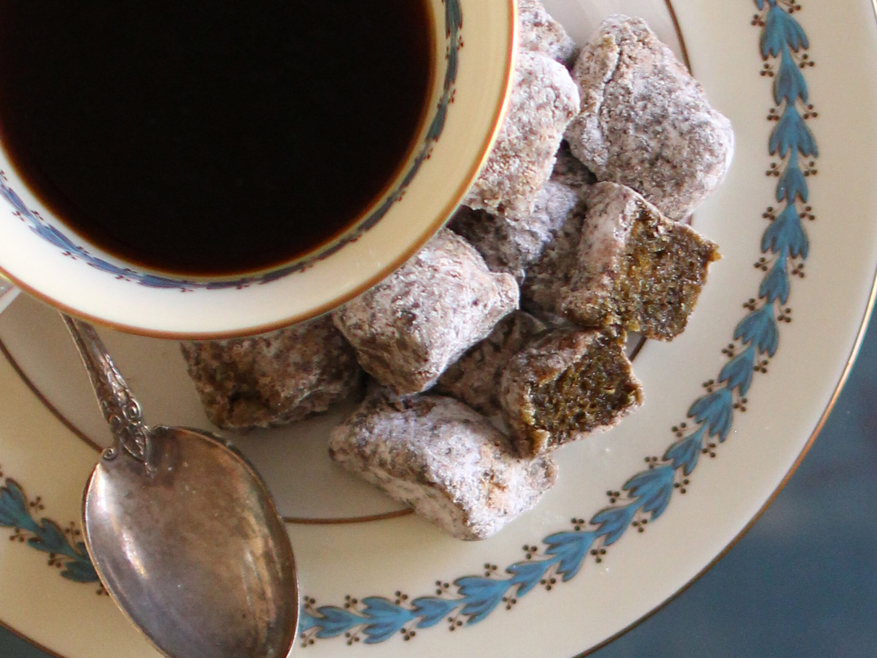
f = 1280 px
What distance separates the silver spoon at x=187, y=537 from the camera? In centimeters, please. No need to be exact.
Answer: 23 cm
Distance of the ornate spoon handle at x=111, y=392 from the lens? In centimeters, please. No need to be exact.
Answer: 23 cm
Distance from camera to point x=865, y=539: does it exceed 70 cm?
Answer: nope
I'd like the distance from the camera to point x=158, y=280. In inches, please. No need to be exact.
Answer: 8 in
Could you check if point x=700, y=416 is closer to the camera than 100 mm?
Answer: nope
